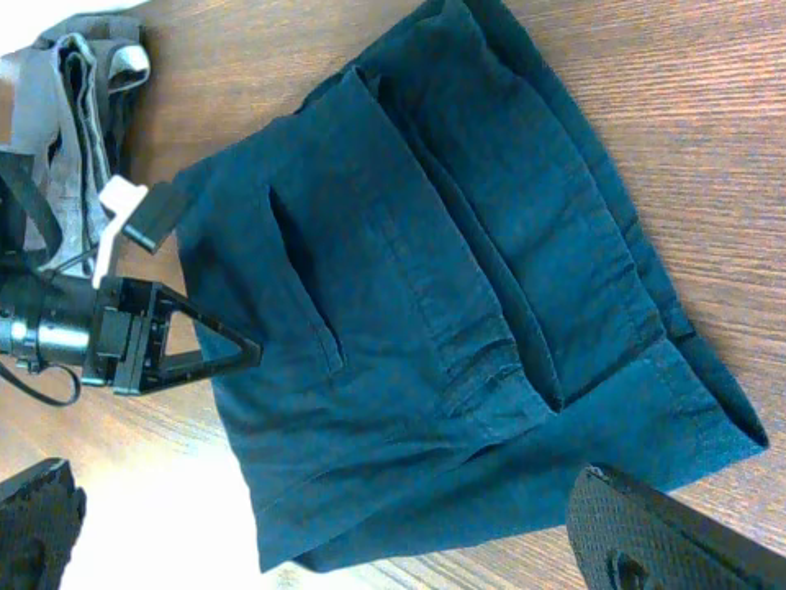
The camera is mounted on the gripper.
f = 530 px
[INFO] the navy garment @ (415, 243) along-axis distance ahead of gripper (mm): 222
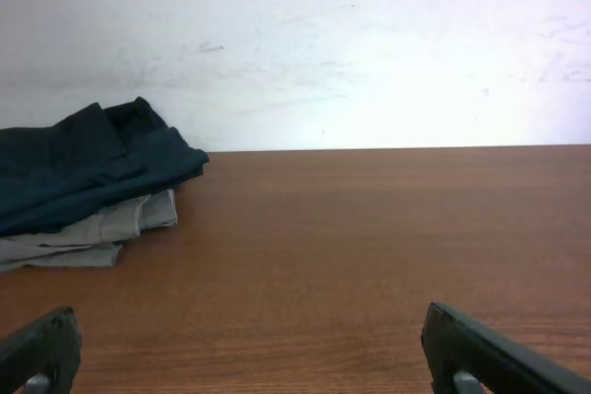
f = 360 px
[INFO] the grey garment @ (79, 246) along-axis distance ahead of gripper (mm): 224
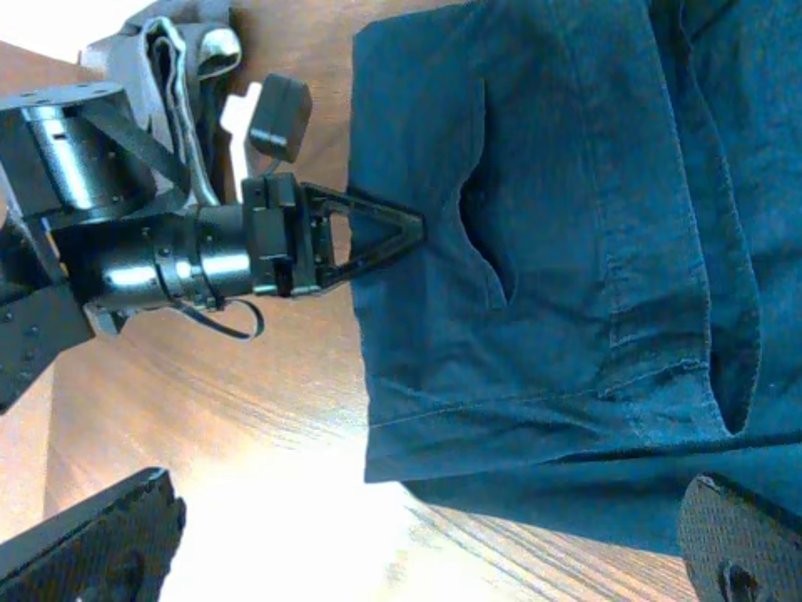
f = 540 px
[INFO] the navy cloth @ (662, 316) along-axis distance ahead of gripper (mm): 163
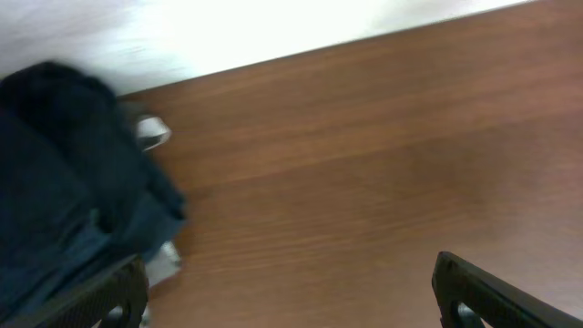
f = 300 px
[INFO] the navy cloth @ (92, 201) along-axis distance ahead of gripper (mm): 190
